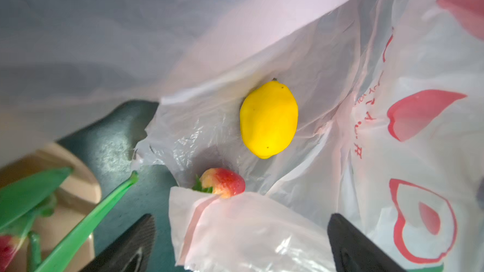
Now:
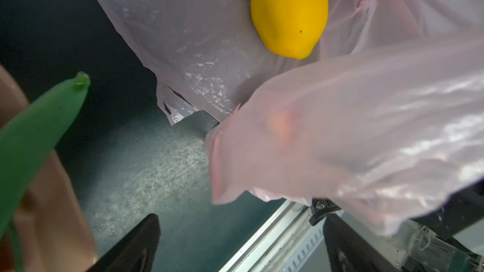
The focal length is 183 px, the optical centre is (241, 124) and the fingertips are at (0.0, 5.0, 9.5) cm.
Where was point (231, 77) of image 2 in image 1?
[206, 146]
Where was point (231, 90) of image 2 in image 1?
[197, 152]
